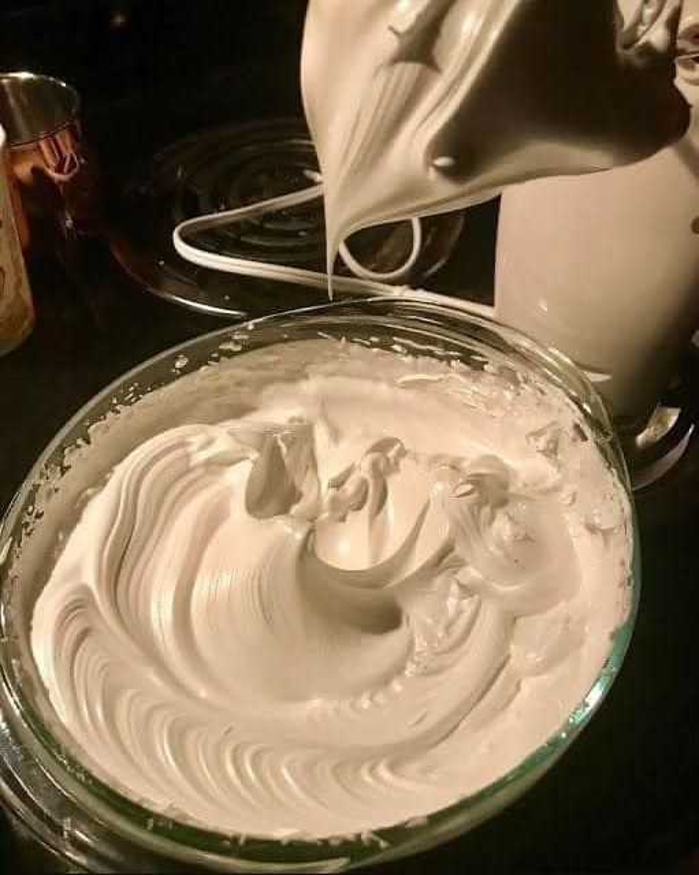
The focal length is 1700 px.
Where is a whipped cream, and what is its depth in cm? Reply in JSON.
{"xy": [334, 589], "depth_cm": 60.6}
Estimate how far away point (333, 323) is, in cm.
67.8
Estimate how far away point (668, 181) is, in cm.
57.4
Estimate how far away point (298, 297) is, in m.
0.729
